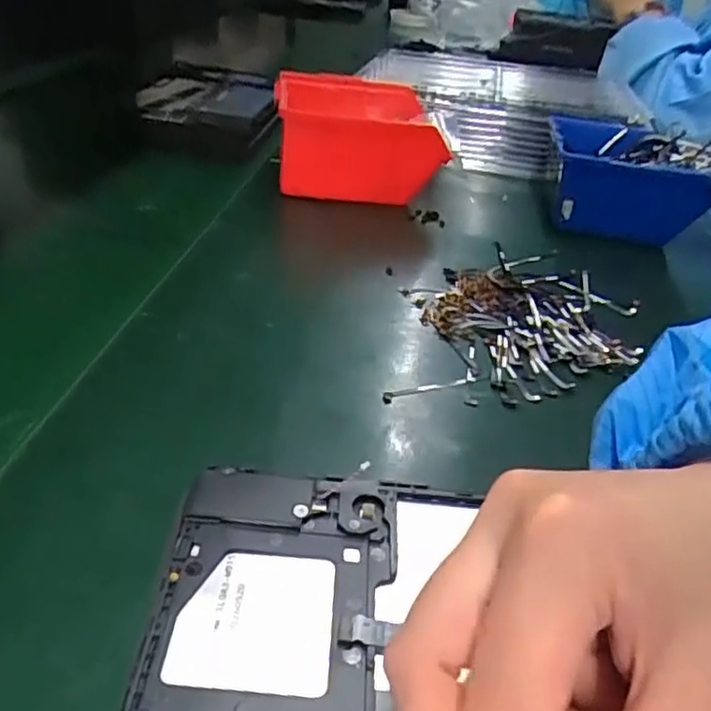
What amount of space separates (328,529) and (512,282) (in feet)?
0.843

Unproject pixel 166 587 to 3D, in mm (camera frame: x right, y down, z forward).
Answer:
(-54, 67, 185)

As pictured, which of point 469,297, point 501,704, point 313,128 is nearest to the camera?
point 501,704

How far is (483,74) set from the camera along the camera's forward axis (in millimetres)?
684

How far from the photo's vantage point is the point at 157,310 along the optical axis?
353 mm

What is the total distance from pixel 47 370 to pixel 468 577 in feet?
4.177

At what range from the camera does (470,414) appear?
12.02 inches

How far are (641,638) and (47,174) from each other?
3.751 ft

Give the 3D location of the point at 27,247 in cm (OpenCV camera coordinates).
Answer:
(-57.0, -18.8, 112.5)

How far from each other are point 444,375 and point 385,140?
219mm

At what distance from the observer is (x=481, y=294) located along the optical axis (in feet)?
1.307

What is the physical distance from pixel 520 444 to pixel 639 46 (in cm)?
67.3

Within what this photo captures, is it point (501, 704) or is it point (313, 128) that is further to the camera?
point (313, 128)

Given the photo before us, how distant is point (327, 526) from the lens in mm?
208

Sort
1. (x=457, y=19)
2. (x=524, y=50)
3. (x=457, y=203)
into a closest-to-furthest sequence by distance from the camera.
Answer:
(x=457, y=203) → (x=524, y=50) → (x=457, y=19)

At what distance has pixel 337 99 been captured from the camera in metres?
0.559

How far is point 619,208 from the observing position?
0.465 m

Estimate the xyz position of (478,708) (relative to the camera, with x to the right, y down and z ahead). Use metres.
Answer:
(0.024, 0.070, 0.129)

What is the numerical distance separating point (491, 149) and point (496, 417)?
339 millimetres

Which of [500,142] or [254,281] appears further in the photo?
[500,142]

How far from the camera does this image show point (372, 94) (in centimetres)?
55.9

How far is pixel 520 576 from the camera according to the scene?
133 mm

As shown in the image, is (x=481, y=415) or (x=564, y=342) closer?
(x=481, y=415)
